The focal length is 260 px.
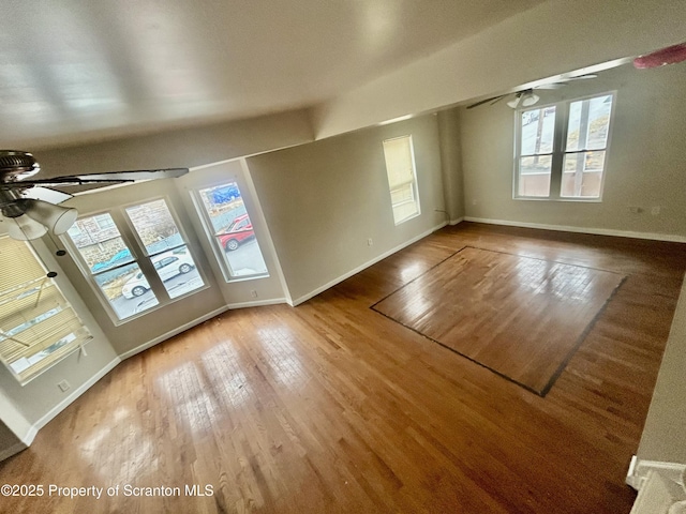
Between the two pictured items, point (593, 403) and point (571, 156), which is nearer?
point (593, 403)

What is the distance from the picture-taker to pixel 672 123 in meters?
3.35

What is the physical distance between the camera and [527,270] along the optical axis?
381 centimetres

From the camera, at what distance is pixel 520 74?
1.27 meters

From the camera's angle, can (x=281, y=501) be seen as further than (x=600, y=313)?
No

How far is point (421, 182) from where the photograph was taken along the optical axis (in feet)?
17.9

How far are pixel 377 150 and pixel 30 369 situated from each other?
5516 mm

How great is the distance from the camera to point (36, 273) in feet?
9.81

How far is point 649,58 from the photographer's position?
1395mm

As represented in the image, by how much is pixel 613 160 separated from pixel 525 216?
1500 mm

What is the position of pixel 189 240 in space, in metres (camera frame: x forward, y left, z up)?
(4.00, 2.41, 0.26)

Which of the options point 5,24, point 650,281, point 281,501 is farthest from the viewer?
point 650,281

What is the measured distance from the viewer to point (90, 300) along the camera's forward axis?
11.3ft

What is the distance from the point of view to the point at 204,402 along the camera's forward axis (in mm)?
2744

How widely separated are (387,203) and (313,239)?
1753mm

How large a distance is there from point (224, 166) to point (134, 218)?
146 centimetres

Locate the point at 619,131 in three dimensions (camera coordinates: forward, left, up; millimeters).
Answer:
(3764, -4072, 1858)

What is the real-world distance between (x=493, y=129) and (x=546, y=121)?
834 millimetres

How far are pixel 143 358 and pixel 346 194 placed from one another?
3.98 metres

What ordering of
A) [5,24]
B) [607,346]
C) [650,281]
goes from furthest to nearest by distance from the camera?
1. [650,281]
2. [607,346]
3. [5,24]

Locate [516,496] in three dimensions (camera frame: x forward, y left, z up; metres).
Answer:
(1.59, -1.08, -1.49)

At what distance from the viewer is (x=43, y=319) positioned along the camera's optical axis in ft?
9.88

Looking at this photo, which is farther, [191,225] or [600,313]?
[191,225]
